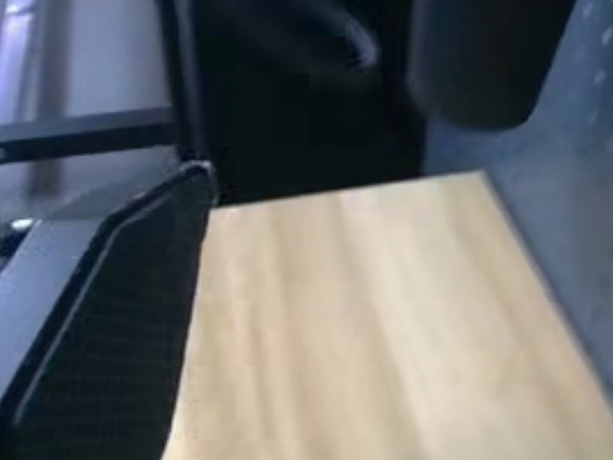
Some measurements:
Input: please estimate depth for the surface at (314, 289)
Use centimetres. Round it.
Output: 53 centimetres.
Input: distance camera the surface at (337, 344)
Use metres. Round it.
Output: 0.49 metres.
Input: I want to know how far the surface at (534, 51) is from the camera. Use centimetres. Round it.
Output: 34 centimetres.
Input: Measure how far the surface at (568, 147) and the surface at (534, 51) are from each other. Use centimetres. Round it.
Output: 14 centimetres.
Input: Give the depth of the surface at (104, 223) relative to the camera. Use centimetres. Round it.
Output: 8 centimetres.
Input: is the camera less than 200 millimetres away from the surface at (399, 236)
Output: No.
